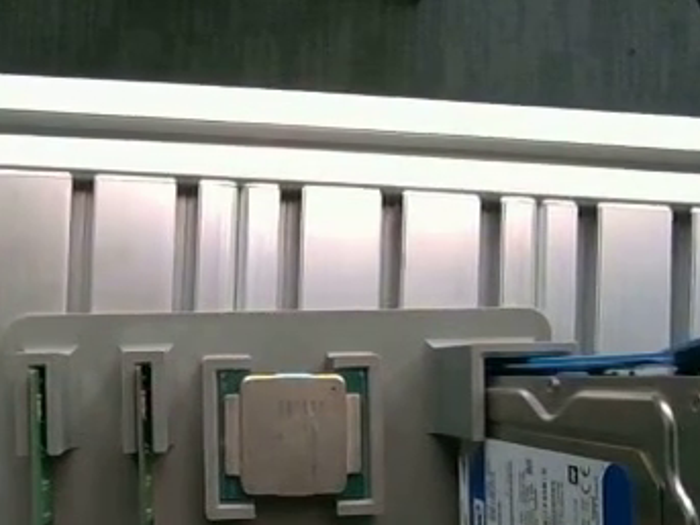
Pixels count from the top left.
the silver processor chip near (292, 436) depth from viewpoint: 11.1 inches.
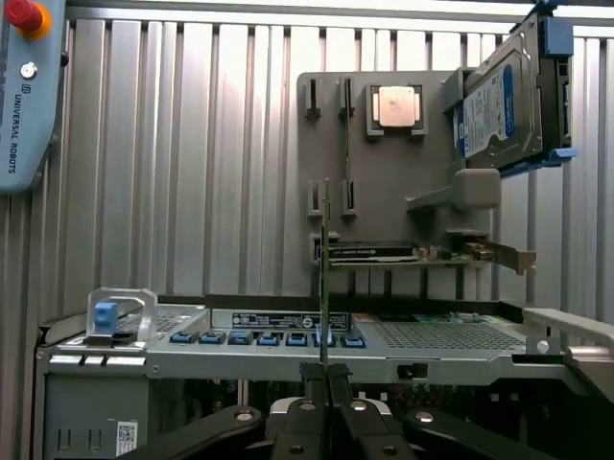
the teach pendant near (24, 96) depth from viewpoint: 14.7 inches.
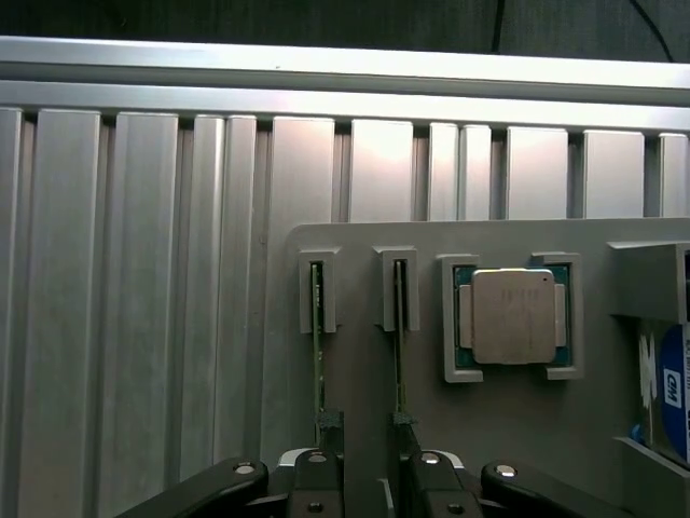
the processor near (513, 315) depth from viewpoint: 7.5 inches.
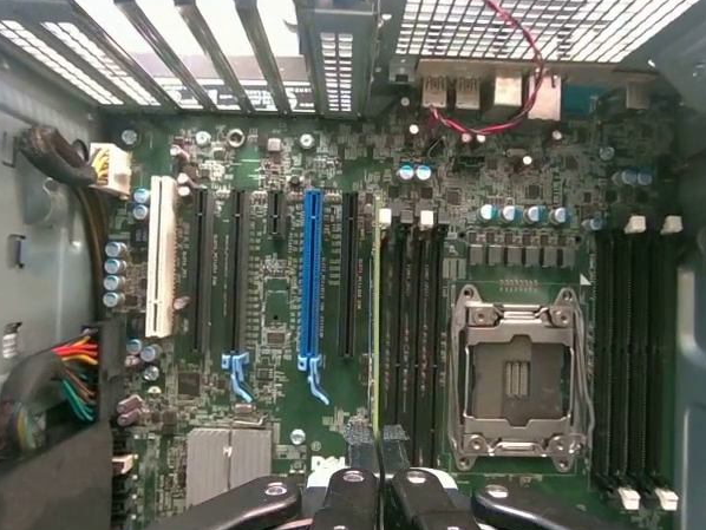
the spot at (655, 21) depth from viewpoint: 7.5 inches.
